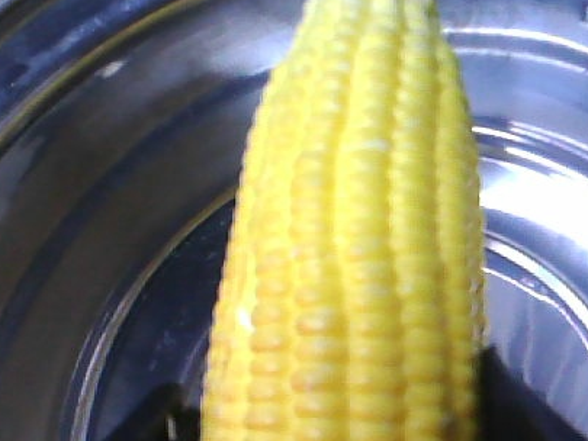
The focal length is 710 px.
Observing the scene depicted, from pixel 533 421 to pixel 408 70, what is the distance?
0.06 meters

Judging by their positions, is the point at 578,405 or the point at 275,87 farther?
the point at 578,405

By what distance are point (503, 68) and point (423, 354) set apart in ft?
0.37

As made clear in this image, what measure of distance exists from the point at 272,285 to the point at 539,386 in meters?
0.12

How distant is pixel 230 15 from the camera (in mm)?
185

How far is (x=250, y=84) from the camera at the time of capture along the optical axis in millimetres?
197

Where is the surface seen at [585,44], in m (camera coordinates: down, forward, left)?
(-0.042, 0.168, -0.069)

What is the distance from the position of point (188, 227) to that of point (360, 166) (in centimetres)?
11.5

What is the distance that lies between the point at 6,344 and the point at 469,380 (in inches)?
4.97

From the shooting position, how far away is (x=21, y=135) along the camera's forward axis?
0.583 ft

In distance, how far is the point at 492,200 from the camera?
0.20 m

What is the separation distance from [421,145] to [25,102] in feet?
0.36

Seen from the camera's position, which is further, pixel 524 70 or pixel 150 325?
pixel 150 325

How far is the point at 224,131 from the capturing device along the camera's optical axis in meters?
0.20

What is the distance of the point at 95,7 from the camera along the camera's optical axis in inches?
6.90

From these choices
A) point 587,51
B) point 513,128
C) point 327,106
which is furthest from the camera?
point 513,128

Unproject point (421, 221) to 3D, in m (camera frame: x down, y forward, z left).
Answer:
(0.000, 0.103, -0.018)

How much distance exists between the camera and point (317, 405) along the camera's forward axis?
92mm

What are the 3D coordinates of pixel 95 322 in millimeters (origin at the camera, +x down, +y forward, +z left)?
(28, 199, 55)

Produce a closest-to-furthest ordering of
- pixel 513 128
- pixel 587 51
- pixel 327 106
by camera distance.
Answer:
pixel 327 106
pixel 587 51
pixel 513 128

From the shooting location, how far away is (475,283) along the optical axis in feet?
0.36

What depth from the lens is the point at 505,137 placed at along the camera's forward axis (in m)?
0.20

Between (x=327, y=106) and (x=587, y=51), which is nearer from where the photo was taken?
(x=327, y=106)
